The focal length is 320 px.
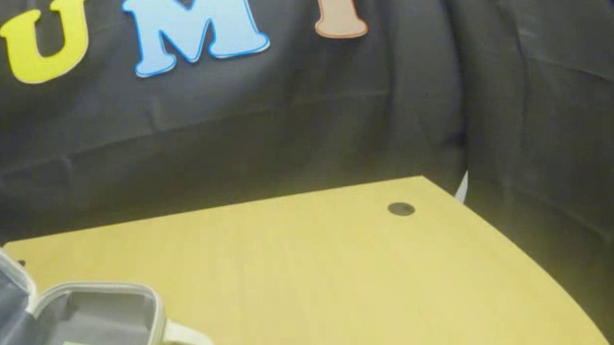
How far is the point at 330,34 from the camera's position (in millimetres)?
750

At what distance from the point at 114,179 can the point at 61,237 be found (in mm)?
229

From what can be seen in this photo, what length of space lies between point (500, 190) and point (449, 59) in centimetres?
42.9

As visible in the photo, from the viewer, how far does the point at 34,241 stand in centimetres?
56.3

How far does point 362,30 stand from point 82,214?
3.189 feet

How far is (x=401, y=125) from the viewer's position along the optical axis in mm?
844

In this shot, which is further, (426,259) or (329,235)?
(329,235)

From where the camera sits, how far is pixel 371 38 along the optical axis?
0.772m

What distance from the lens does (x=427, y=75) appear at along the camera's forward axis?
809 millimetres

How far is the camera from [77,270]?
0.456 meters

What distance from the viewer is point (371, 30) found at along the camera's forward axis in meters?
0.765

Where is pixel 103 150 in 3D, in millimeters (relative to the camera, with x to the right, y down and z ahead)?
(-521, -88, 708)

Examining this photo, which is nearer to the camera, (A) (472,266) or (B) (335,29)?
(A) (472,266)

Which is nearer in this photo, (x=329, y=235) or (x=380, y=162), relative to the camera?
(x=329, y=235)

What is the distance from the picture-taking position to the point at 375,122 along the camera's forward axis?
839mm

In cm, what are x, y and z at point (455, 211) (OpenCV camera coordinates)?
(31.0, 7.4, 59.8)

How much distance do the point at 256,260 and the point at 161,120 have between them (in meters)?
0.485
